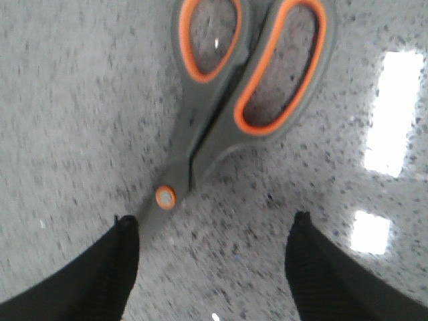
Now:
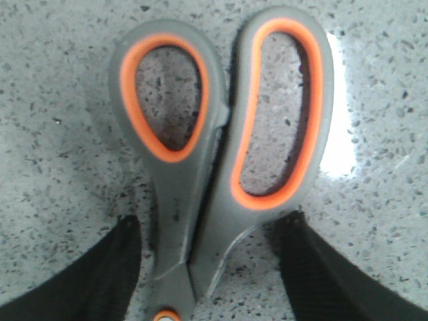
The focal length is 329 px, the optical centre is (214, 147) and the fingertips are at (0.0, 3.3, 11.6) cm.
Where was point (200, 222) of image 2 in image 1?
[207, 132]
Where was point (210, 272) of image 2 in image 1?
[204, 169]
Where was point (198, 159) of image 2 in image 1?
[217, 85]
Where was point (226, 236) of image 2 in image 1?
[221, 146]
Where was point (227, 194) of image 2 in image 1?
[229, 115]
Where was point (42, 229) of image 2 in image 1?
[102, 109]
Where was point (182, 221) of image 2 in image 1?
[194, 127]
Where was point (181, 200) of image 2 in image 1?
[197, 112]
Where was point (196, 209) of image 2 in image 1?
[206, 122]
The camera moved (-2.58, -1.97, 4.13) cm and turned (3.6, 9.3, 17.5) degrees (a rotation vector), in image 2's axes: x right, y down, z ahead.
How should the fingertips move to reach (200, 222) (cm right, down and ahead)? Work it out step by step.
In image 1: (207, 132)
Lens distortion: small
With the camera's turn undone = (207, 132) rotated by (-3.6, -9.3, -17.5) degrees = (153, 163)
Shift in y = 163 − 222 = -59 px
Pixels from centre = 163 − 147 = 16 px
Depth = (focal length × move down − pixels from centre × move ahead) / shift = (329 × (-1.97) − 16 × 4.13) / (-59) = (-648.13 − 66.08) / (-59) = -714.21 / (-59) = 12.1 cm
Right of the camera = (x − centre x) × depth / focal length = (200 − 214) × 12.1 / 329 = -0.5 cm
Down from the camera = (y − centre y) × depth / focal length = (222 − 147) × 12.1 / 329 = 2.8 cm
From the fingertips = (right, down, depth) − fingertips = (-0.5, 2.8, 12.1) − (0.0, 3.3, 11.6) = (-0.5, -0.5, 0.5) cm
If I closed now, would that point be between the fingertips? maybe
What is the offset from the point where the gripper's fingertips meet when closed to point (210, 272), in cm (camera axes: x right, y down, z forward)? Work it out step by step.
In image 1: (204, 169)
Lens distortion: small
With the camera's turn undone = (204, 169) rotated by (-3.6, -9.3, -17.5) degrees = (161, 200)
Shift in y = 200 − 272 = -72 px
Pixels from centre = 200 − 147 = 53 px
Depth = (focal length × move down − pixels from centre × move ahead) / shift = (329 × (-1.97) − 53 × 4.13) / (-72) = (-648.13 − 218.89) / (-72) = -867.02 / (-72) = 12.0 cm
Right of the camera = (x − centre x) × depth / focal length = (210 − 214) × 12.0 / 329 = -0.1 cm
Down from the camera = (y − centre y) × depth / focal length = (272 − 147) × 12.0 / 329 = 4.6 cm
From the fingertips = (right, down, depth) − fingertips = (-0.1, 4.6, 12.0) − (0.0, 3.3, 11.6) = (-0.1, 1.3, 0.4) cm
If I closed now, would that point be between the fingertips? maybe
